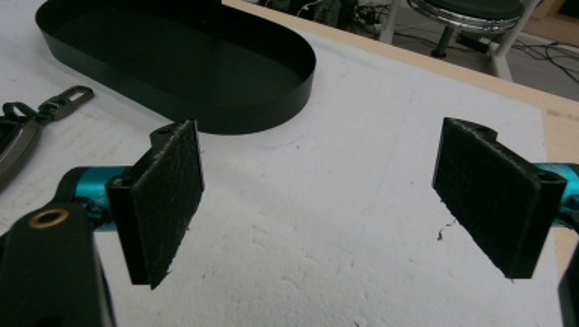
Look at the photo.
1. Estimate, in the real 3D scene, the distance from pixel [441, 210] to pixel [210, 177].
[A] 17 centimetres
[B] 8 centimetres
A
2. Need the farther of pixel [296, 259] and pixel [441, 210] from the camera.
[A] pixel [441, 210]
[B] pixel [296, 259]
A
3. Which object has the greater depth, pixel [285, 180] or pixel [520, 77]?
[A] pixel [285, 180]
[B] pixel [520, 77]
B
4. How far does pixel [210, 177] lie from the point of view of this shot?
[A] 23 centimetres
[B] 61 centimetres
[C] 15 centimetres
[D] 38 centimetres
A
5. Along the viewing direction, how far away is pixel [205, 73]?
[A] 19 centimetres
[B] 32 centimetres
B
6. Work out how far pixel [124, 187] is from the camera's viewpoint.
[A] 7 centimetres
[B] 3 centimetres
A
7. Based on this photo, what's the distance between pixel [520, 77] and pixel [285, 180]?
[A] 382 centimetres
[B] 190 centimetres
B
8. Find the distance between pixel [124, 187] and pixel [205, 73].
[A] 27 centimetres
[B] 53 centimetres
A
